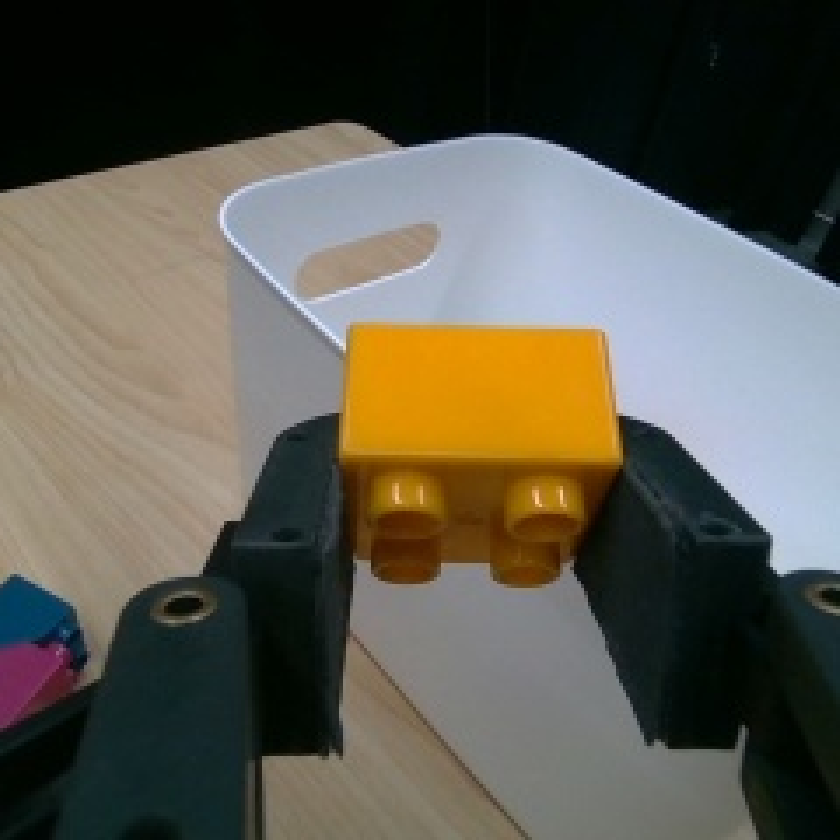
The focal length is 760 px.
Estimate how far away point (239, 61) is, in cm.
119.3
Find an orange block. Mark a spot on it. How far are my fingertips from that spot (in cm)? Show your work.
Where the fingertips would meet: at (464, 478), depth ≈ 11.2 cm
Orange block: at (481, 442), depth ≈ 8.7 cm
Ahead = object depth − fingertip depth = 8.7 − 11.2 = -2.5 cm
Right of the fingertips ≈ 0.0 cm
Down from the fingertips ≈ -0.6 cm
Total distance = √(ahead² + right² + down²) = √((-2.5)² + 0.0² + (-0.6)²) = 2.6 cm
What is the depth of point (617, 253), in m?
0.345
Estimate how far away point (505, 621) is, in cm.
20.8
